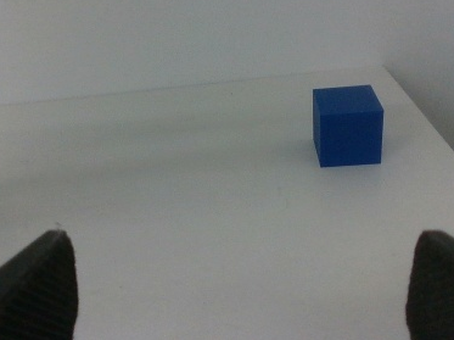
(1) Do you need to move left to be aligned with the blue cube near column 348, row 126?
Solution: No.
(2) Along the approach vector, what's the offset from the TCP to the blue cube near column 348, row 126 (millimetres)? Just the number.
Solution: 318
